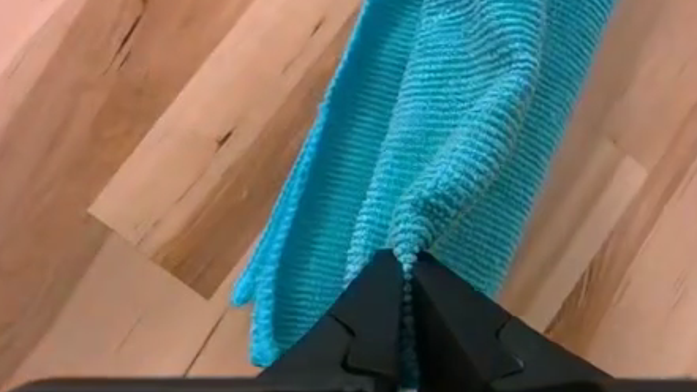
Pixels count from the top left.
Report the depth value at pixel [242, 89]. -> About 15.8cm
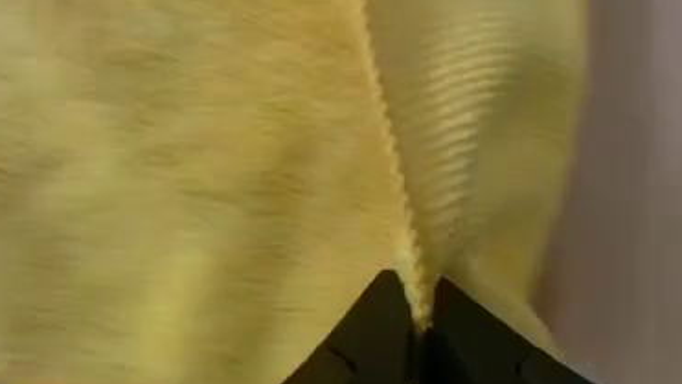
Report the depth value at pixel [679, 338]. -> About 15.7cm
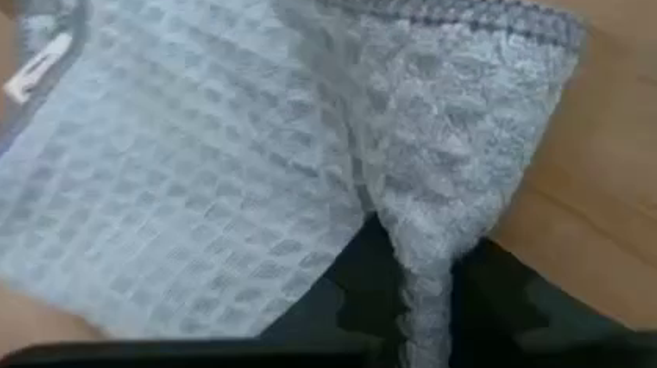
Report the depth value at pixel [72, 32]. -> About 15.8cm
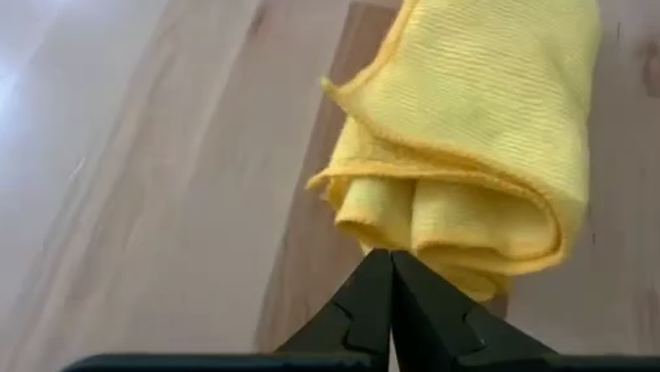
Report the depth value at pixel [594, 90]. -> About 19.0cm
